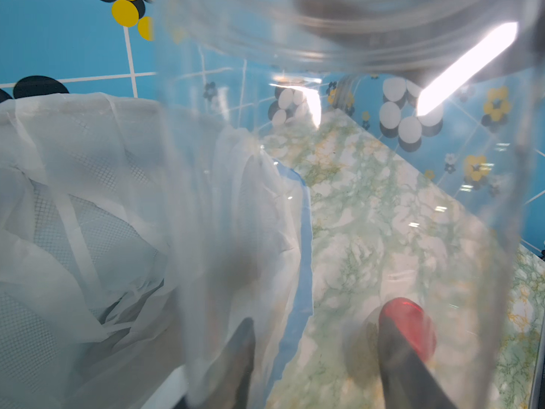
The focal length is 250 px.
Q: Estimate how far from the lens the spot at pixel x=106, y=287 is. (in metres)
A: Roughly 0.341 metres
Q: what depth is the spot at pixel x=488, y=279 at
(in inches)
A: Roughly 17.1 inches
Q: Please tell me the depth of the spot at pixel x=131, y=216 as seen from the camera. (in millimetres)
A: Roughly 309 millimetres
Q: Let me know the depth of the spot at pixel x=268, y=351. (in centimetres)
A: Roughly 7.8 centimetres
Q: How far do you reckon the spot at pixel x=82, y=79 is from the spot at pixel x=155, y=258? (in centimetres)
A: Roughly 27.7 centimetres
